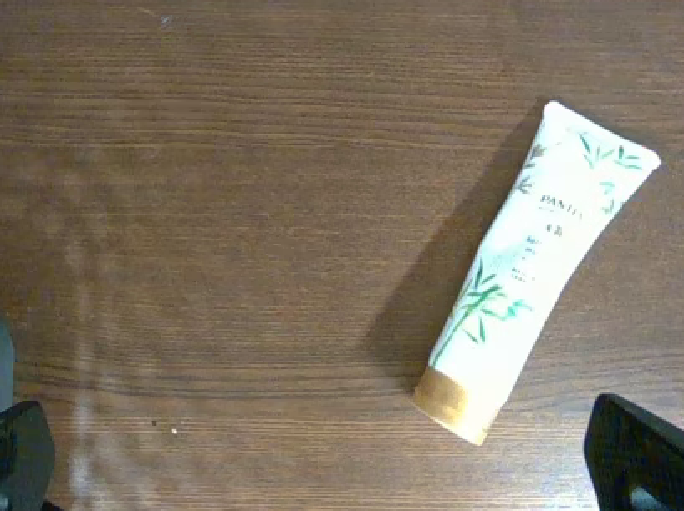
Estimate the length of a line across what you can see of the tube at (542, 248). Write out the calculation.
Physical size ≈ 21.1 cm
Opposite edges: (450, 427), (605, 129)
Apparent size = sqrt((605 - 450)^2 + (427 - 129)^2) = 336 px
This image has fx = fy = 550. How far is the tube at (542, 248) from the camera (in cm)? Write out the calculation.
Distance from the camera = focal length * physical size / apparent size = 550 * 21.1 / 336 = 34.5 cm
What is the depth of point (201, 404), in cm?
35.1
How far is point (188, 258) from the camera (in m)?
0.354
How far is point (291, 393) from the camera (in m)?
0.352
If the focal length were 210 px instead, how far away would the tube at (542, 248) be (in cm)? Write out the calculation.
Distance from the camera = focal length * physical size / apparent size = 210 * 21.1 / 336 = 13.2 cm
